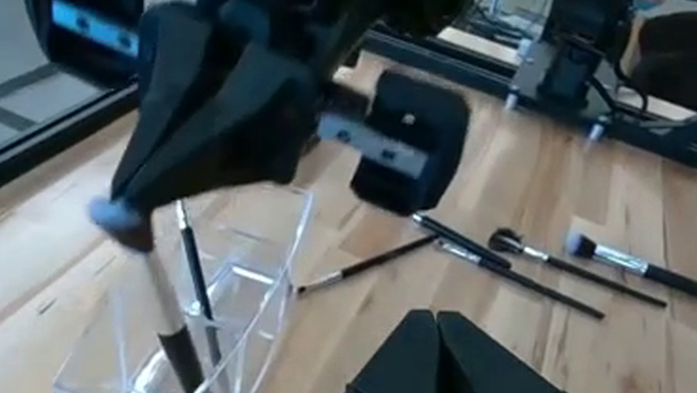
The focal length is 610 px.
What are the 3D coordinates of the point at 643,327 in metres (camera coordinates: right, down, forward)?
(0.234, 0.104, 0.463)

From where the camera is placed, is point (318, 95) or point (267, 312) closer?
point (318, 95)

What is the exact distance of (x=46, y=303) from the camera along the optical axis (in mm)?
396

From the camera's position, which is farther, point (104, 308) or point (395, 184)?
point (104, 308)

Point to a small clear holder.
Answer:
(186, 337)

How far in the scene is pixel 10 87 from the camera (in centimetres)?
233.7

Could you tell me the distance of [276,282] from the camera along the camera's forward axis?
439mm

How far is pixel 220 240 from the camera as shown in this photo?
46.8 centimetres

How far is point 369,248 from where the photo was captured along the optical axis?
19.20 inches

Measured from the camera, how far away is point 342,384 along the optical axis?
0.38 meters

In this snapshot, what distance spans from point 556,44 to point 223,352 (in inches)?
21.55

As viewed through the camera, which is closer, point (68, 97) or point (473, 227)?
point (473, 227)

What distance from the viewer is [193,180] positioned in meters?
0.24

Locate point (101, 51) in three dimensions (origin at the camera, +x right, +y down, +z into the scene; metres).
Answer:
(-0.108, -0.063, 0.279)

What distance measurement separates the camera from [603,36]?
0.67 meters

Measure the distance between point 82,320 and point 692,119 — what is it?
0.68m

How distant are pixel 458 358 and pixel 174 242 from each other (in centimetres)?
39.5

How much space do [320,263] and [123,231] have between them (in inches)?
10.09
